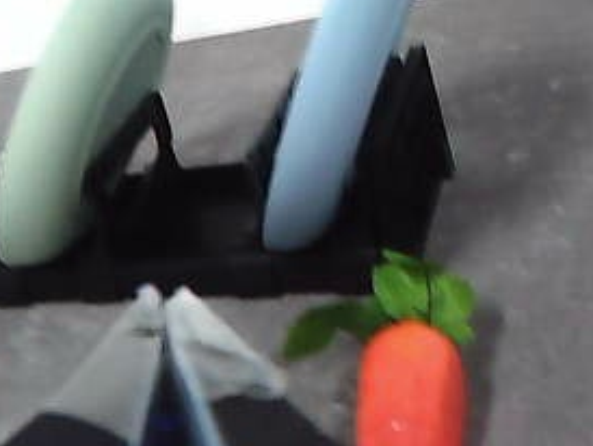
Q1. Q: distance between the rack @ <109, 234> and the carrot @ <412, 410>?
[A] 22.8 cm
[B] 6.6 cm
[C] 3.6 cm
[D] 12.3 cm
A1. A

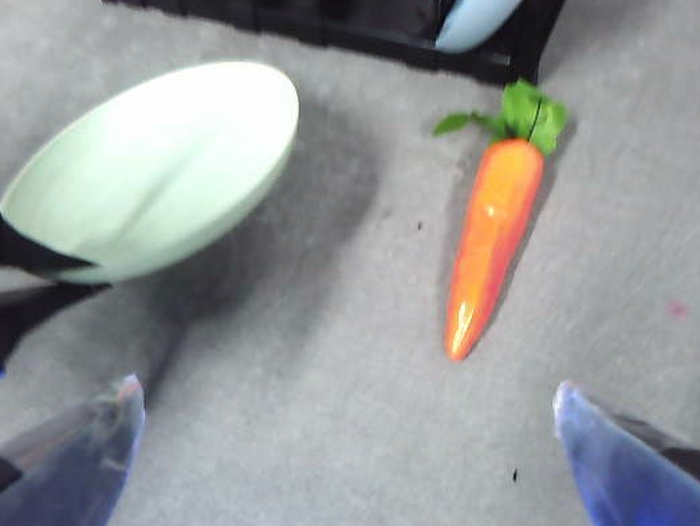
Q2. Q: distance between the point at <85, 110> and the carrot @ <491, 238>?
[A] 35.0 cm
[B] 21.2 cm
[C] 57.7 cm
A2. A

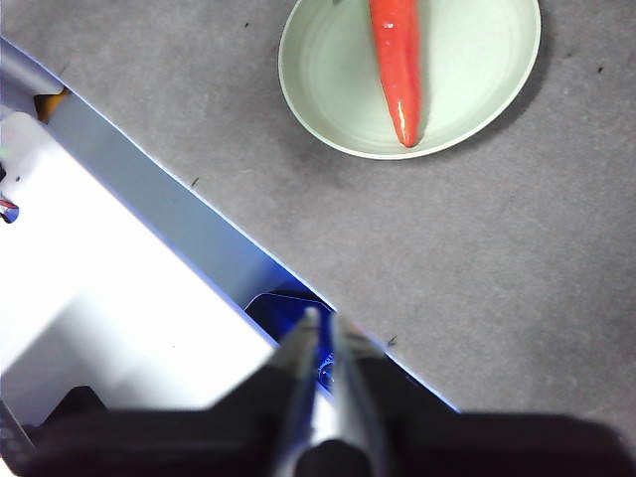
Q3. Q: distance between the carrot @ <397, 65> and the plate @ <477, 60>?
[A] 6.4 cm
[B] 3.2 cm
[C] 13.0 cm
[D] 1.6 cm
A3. A

